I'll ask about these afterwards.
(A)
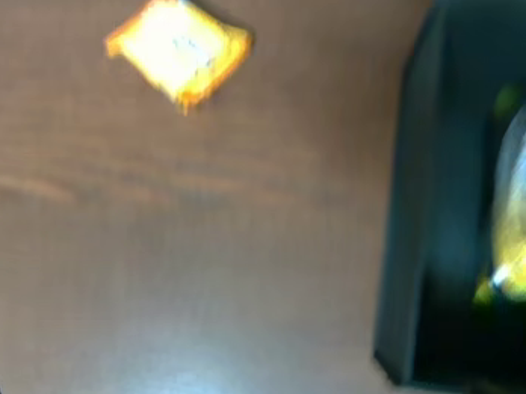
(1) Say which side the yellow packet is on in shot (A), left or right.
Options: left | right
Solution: left
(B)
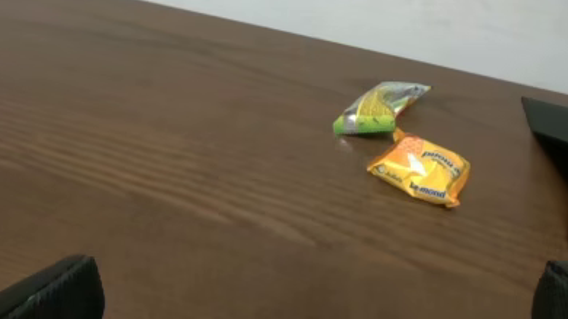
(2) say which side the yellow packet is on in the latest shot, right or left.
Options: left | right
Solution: right
